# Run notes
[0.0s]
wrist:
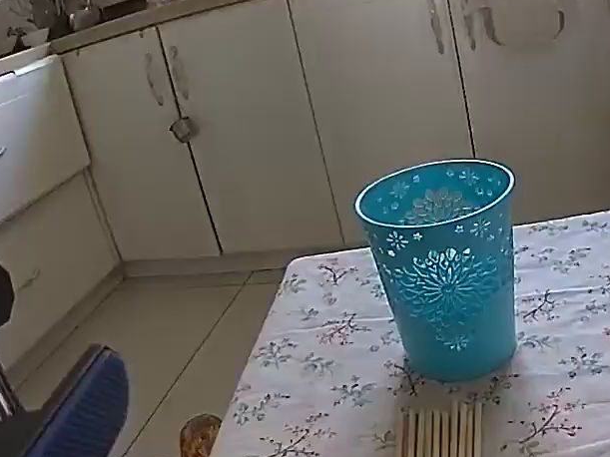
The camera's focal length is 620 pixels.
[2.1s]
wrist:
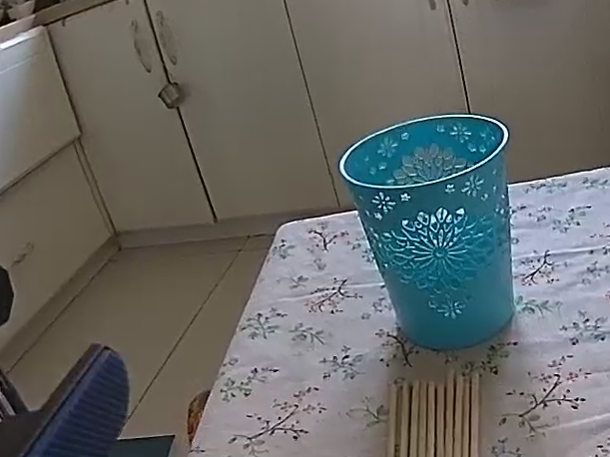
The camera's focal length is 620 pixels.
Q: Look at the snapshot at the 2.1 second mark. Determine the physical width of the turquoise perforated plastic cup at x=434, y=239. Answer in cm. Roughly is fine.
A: Around 11 centimetres.
